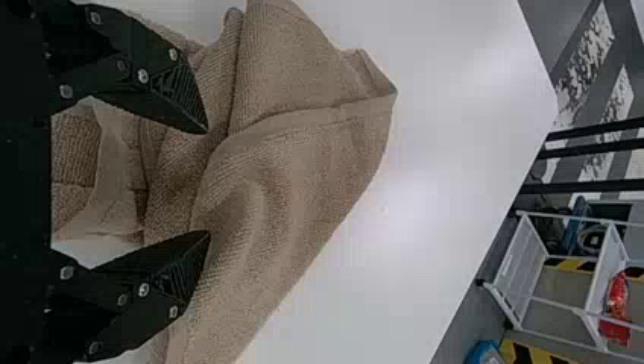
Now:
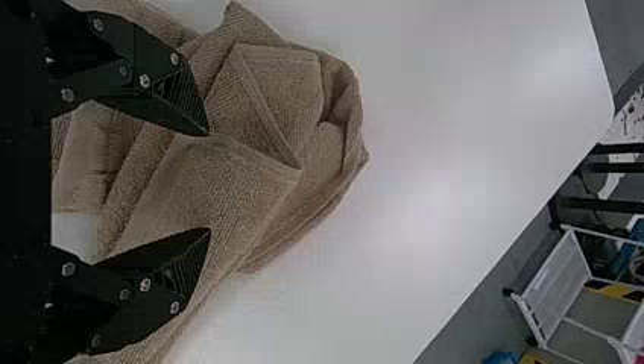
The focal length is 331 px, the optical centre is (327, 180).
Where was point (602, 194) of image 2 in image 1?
[545, 179]
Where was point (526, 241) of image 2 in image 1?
hidden
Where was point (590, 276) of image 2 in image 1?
[547, 255]
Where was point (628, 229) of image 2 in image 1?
[570, 207]
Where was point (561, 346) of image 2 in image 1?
[533, 324]
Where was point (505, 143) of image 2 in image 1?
[477, 140]
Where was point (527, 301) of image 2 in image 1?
[498, 287]
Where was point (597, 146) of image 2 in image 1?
hidden
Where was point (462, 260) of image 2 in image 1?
[458, 254]
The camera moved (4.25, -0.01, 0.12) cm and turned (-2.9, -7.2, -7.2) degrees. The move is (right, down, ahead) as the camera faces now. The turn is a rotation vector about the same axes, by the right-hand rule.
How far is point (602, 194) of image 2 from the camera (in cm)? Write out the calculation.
Same point in image 1: (545, 179)
Lens distortion: small
Without the rotation = (545, 179) rotated by (2.9, 7.2, 7.2) degrees = (609, 194)
Parallax in x = 609 − 602 = 7 px, too small to triangulate
Estimated depth ≈ 207.2 cm
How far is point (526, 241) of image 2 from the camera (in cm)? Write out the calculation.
Same point in image 1: hidden, so can't triangulate
Estimated depth ≈ 177.4 cm
